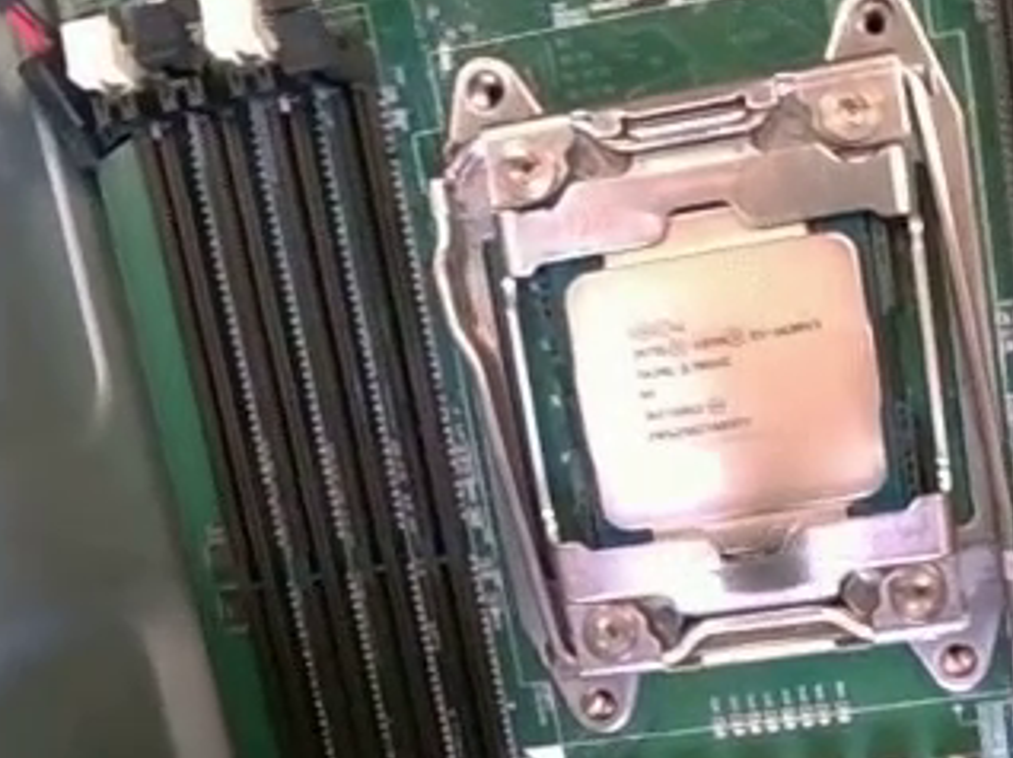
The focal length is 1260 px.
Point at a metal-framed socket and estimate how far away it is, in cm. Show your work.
Position in the image: (488, 428)
Endpoints: (473, 387), (985, 328)
Size in the image = √((985 - 473)² + (387 - 328)²) = 515 px
True size ≈ 7.5 cm
Distance = focal length · true size / size in the image = 1260 · 7.5 / 515 = 18.3 cm
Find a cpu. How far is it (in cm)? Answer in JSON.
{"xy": [718, 383], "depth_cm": 17.9}
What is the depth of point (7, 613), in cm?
16.3
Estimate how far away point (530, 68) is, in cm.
18.1
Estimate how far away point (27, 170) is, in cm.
18.0
